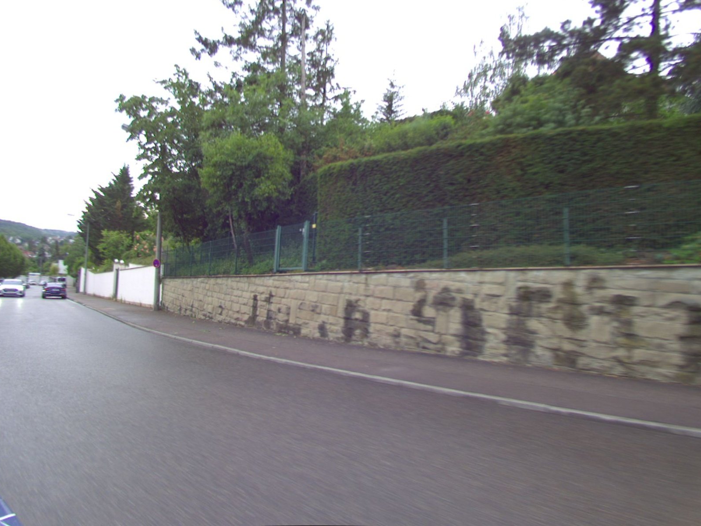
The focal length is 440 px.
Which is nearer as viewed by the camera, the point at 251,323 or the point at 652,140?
the point at 652,140

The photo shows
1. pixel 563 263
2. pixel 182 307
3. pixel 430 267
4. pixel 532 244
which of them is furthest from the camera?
pixel 182 307

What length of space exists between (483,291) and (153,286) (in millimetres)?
19647

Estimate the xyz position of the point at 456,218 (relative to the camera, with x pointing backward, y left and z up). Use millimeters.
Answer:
(-9542, -2249, 924)

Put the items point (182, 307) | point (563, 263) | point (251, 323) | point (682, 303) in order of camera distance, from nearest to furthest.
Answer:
point (682, 303), point (563, 263), point (251, 323), point (182, 307)

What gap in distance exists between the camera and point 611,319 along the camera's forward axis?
7.43 m

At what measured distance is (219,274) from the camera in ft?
53.0

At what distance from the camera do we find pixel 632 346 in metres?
7.30

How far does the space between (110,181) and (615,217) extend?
5100 cm

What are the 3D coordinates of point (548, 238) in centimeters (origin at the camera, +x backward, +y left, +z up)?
(-860, -373, 46)

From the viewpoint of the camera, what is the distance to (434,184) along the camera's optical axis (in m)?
9.84

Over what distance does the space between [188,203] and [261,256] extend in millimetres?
6055

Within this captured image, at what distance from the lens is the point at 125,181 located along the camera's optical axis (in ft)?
164

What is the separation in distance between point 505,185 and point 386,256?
3.06 m

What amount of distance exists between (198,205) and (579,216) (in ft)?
48.9

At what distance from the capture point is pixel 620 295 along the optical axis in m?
7.40

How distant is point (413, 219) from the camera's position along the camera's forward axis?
33.2 feet

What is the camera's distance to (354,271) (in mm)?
10408

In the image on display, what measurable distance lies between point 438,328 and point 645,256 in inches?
146

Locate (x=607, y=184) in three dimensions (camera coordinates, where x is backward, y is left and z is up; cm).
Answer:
(-813, -454, 135)

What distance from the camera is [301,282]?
11655 mm

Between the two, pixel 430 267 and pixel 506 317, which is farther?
pixel 430 267

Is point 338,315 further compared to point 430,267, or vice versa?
point 338,315
